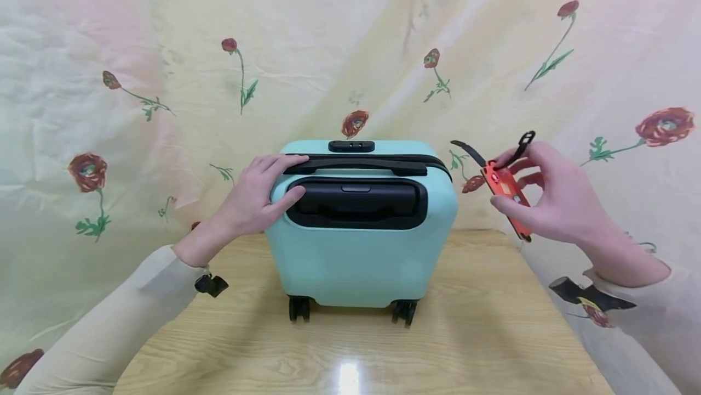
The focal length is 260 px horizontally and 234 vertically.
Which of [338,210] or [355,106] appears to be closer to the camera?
[338,210]

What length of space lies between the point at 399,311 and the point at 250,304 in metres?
0.359

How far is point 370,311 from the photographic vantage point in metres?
0.606

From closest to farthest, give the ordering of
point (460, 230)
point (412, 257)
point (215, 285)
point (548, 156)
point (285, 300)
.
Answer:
point (548, 156)
point (215, 285)
point (412, 257)
point (285, 300)
point (460, 230)

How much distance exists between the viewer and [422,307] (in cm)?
62.9

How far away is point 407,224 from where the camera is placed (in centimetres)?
37.6

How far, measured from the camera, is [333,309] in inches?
23.94

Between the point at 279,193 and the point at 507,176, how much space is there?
31.4 cm

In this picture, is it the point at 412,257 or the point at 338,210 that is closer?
the point at 338,210

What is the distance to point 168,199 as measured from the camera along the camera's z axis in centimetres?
65.4

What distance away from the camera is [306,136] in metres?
0.592

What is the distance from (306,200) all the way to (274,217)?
0.052m

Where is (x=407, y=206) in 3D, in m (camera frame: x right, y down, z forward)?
(0.092, 0.014, 0.362)

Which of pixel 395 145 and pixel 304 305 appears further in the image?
pixel 304 305

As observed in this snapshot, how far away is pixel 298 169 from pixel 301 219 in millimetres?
85

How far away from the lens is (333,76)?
19.44 inches

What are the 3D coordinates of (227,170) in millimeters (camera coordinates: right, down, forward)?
(-298, -78, 675)

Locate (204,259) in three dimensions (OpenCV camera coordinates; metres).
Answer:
(-0.179, 0.090, 0.338)

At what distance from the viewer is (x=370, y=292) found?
0.521 m

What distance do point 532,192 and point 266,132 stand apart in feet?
1.689

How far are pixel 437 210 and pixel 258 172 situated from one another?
0.262 meters

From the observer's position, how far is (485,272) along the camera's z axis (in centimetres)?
69.8

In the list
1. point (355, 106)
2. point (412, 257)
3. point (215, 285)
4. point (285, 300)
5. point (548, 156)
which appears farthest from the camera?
point (285, 300)
